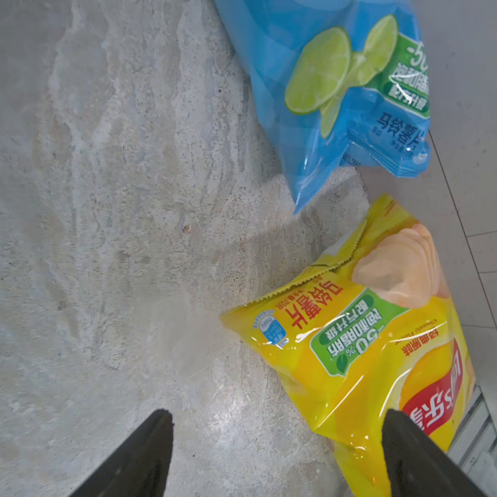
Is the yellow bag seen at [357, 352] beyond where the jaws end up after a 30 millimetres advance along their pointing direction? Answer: Yes.
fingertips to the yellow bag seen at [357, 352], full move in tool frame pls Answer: The fingertips will meet the yellow bag seen at [357, 352] after a gripper-frame move of 46 millimetres to the right, 32 millimetres down and 65 millimetres forward.
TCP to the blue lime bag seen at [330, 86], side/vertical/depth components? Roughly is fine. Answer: 28 millimetres to the right, 100 millimetres up and 123 millimetres forward, gripper frame.
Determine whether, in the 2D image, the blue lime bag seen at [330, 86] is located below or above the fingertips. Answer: In the 2D image, the blue lime bag seen at [330, 86] is above the fingertips.
